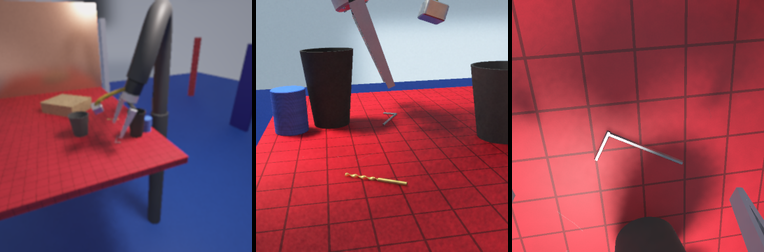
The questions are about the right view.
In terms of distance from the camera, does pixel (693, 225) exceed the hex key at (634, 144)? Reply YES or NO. YES
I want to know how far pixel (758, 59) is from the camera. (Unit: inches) 5.8in
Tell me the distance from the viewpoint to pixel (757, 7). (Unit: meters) 0.136m
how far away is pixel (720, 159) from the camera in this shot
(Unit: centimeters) 16.8cm
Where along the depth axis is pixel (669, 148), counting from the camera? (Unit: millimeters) 159mm
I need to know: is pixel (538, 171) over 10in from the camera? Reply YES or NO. NO
